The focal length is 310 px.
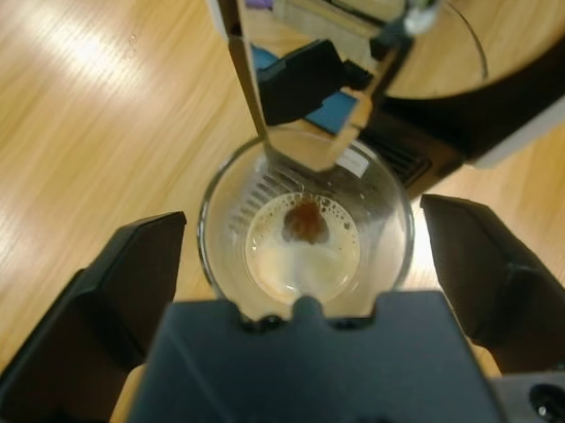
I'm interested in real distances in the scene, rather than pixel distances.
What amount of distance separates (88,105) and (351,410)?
26.8cm

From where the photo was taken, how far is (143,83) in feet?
0.785

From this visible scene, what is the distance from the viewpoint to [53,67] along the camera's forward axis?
9.65 inches

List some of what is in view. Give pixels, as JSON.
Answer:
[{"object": "tumbler", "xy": [306, 231]}]

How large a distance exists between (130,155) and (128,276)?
16.5 cm

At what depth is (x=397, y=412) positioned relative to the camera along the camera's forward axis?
0.039m

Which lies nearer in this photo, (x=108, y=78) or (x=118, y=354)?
(x=118, y=354)

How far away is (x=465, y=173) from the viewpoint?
0.215m

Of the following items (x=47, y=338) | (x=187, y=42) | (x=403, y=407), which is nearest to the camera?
(x=403, y=407)

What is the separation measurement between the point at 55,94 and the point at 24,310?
0.155 m

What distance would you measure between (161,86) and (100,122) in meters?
0.050

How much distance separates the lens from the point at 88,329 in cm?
7.4

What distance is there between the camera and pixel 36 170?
225 mm

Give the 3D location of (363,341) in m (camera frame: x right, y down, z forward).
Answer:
(0.013, 0.022, 0.049)

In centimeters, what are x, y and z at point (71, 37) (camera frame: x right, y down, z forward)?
(-16.1, -13.3, 25.1)

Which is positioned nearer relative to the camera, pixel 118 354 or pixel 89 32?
pixel 118 354

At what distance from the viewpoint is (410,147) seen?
3.96 inches

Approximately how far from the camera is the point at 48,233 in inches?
8.40
